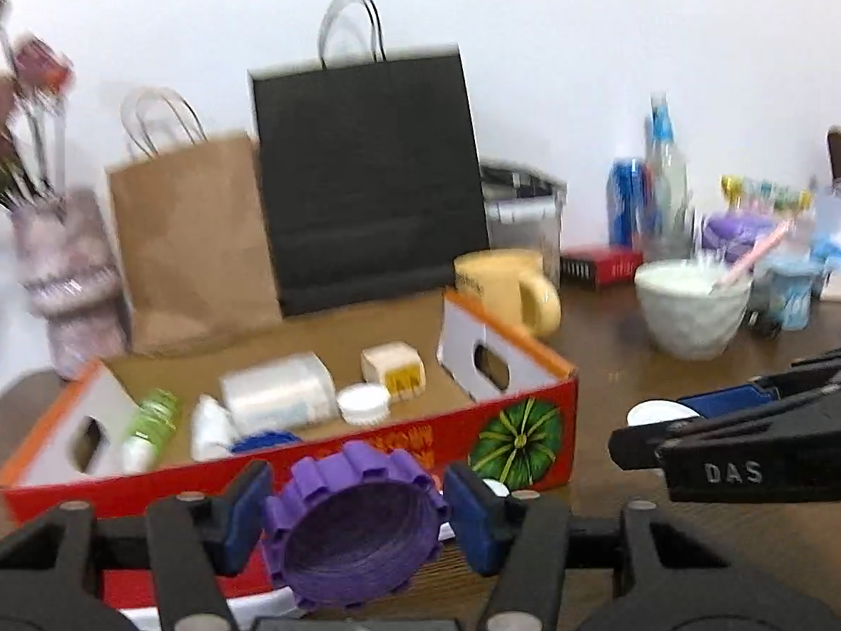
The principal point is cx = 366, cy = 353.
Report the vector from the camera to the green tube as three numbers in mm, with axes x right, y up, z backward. (-167, -75, -389)
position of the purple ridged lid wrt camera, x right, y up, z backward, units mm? (-1, -57, -147)
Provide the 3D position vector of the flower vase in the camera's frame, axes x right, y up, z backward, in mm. (-356, 67, -594)
